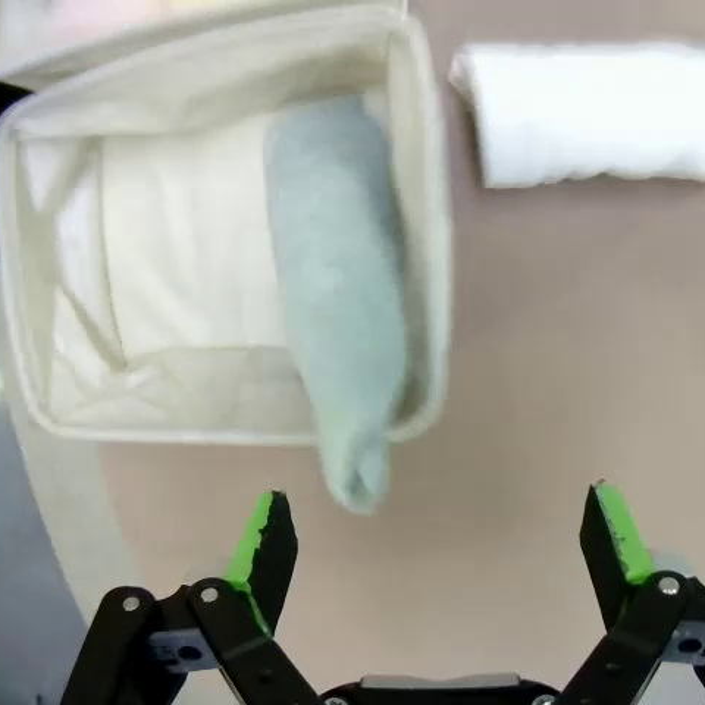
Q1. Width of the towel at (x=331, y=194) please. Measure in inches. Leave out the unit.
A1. 2.4

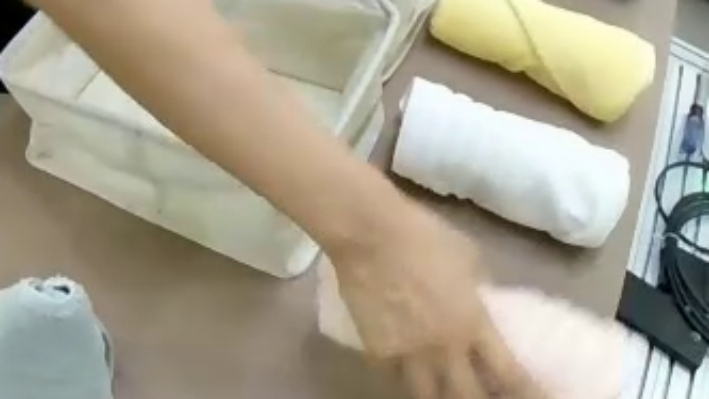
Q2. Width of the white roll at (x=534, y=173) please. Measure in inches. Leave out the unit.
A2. 3.4

